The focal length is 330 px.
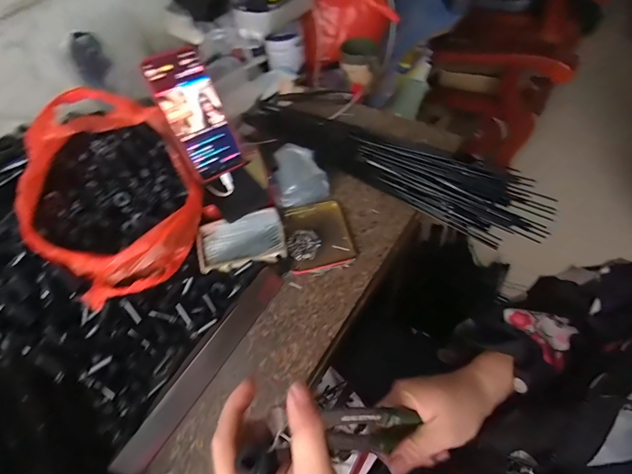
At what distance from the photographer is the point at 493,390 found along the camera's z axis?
0.281 m

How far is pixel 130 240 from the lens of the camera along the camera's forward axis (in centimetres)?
47.2

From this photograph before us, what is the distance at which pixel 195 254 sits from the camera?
489 mm

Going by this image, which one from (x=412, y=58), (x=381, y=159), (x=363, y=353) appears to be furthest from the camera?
(x=412, y=58)

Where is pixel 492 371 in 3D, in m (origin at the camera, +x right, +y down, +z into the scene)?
(0.161, 0.122, 0.296)

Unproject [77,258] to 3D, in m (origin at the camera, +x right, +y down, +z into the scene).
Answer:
(-0.310, 0.027, 0.423)

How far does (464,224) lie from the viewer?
1.718 feet

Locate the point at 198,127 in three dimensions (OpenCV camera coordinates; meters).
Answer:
(-0.162, -0.150, 0.448)

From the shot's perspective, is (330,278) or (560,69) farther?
(560,69)

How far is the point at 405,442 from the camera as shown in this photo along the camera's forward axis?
0.872ft

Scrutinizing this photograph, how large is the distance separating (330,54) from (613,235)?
1.357 meters

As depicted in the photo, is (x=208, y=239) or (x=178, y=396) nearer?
(x=178, y=396)

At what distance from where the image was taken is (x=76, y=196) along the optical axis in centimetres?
46.1

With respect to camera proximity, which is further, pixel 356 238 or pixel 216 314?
pixel 356 238

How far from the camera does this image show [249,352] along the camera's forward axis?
1.437 feet

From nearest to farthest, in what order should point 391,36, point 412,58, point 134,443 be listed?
1. point 134,443
2. point 391,36
3. point 412,58

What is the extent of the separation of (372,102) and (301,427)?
77.0cm

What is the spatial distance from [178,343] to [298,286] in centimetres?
17.9

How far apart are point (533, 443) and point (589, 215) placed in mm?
1447

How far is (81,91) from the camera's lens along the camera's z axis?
0.444 metres

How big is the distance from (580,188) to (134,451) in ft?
5.665

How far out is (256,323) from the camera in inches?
18.33

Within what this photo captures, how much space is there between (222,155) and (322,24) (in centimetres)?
52.9
